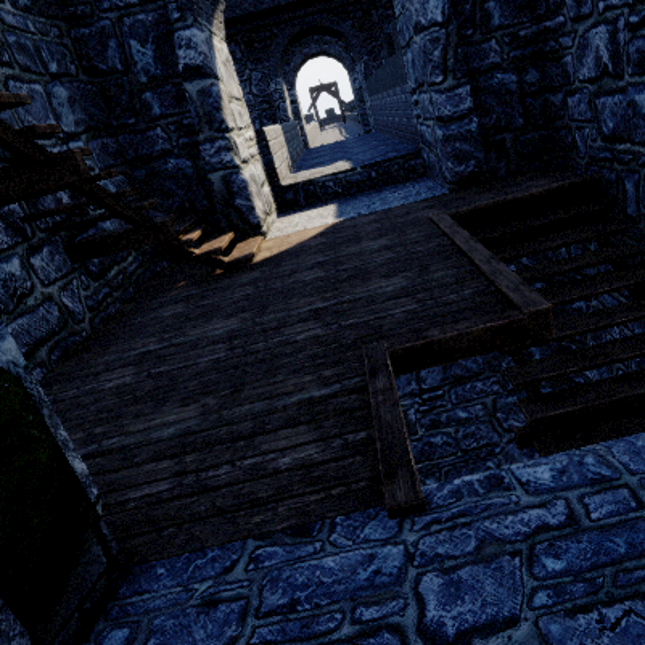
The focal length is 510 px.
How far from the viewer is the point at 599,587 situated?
4.83 feet

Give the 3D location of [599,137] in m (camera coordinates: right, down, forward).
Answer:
(3.32, -2.21, 5.88)

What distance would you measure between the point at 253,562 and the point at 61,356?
3.74 meters

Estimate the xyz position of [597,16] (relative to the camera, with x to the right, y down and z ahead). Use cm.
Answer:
(298, -329, 532)

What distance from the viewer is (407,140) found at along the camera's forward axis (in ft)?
35.6

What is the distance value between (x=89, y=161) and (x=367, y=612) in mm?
6380

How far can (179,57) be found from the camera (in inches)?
265

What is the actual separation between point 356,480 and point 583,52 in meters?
5.99

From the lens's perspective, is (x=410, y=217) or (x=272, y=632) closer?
(x=272, y=632)

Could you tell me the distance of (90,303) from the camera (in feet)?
18.9

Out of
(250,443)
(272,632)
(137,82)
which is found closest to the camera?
(272,632)

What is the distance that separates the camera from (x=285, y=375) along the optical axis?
337 cm

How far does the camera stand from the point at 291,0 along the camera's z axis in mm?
16494

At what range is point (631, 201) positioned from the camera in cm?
550

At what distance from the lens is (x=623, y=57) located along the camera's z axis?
5.02 meters

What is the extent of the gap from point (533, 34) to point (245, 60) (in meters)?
13.2

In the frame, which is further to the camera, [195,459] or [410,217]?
[410,217]

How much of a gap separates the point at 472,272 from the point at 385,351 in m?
1.41

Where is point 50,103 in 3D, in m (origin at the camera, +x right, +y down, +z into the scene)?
(-2.95, -2.40, 6.03)

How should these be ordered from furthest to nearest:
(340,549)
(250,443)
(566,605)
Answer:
(250,443)
(340,549)
(566,605)

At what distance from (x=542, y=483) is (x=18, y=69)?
20.4 feet

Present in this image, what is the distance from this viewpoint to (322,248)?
6313 mm

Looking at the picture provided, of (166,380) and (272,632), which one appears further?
(166,380)
